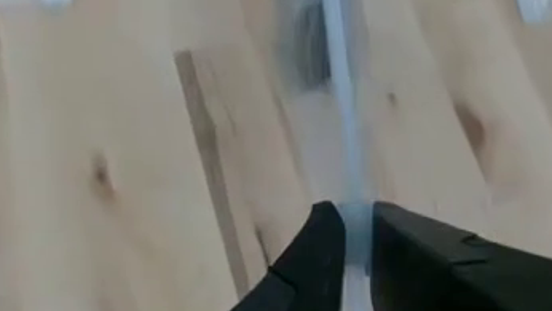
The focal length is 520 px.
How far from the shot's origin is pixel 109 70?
0.906ft

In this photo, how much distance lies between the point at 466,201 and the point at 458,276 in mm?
200

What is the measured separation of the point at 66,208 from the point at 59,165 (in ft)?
0.074

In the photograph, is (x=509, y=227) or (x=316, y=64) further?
(x=316, y=64)

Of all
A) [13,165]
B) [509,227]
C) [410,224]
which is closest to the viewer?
[410,224]

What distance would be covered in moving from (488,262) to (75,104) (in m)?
0.247

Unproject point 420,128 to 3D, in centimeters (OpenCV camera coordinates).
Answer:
(7.4, -1.4, 26.0)

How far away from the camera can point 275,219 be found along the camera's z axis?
25.2cm

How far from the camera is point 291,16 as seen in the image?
0.279 metres

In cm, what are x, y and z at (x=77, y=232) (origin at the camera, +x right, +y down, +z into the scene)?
(-9.6, 3.7, 25.5)

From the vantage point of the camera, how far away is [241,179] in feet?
0.846

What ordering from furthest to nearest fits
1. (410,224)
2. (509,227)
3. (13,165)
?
(13,165), (509,227), (410,224)

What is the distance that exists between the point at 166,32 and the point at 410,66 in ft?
0.434

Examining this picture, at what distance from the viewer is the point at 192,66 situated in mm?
274

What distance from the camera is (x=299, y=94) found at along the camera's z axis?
0.268 m

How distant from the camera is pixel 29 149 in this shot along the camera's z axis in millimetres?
267

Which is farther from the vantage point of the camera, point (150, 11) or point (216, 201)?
point (150, 11)

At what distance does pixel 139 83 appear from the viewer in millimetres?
273

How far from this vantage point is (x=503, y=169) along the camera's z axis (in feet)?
0.828

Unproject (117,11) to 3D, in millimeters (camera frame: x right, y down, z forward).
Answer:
(-87, -79, 285)

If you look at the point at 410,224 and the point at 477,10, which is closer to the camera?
the point at 410,224

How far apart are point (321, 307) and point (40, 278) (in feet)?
0.732

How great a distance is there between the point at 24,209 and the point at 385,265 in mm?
230
